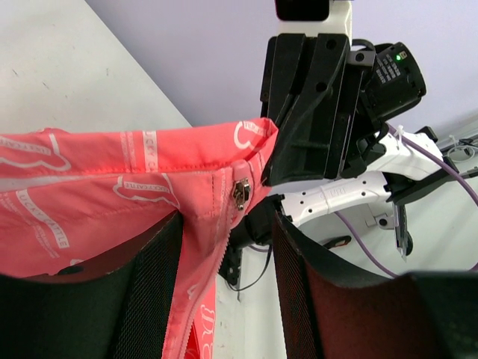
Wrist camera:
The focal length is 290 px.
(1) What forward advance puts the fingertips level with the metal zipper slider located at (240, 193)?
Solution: 0.9 cm.
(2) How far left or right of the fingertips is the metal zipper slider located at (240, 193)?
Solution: 0.7 cm to the right.
